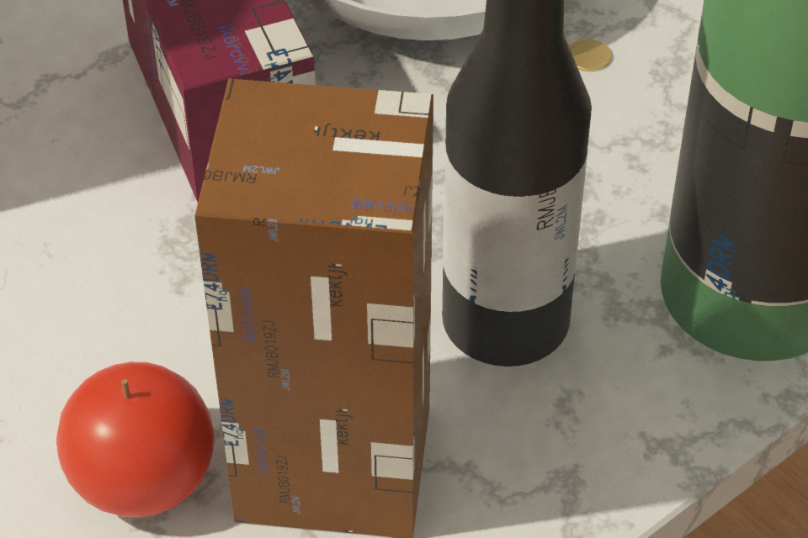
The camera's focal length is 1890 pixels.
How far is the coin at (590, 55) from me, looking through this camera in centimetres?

Roughly 99.8 cm.

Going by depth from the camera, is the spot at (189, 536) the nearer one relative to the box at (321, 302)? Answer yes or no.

no

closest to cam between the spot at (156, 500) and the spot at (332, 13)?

That's the spot at (156, 500).

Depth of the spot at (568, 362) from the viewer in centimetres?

86.8 cm from the camera.

